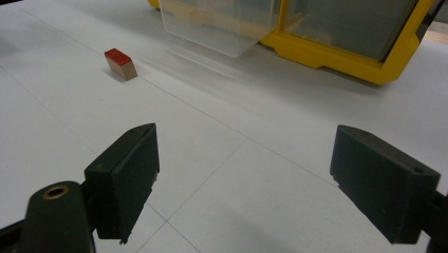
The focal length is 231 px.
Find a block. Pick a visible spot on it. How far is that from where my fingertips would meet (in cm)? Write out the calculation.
Where the fingertips would meet: at (242, 139), depth ≈ 11.2 cm
Block: at (121, 63), depth ≈ 24.5 cm
Forward = object depth − fingertip depth = 24.5 − 11.2 = 13.3 cm
Right of the fingertips ≈ -11.9 cm
Down from the fingertips ≈ -7.4 cm
Total distance = √(forward² + right² + down²) = √(13.3² + (-11.9)² + (-7.4)²) = 19.3 cm
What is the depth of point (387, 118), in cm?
21.5
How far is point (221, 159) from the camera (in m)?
0.18
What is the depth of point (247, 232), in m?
0.15
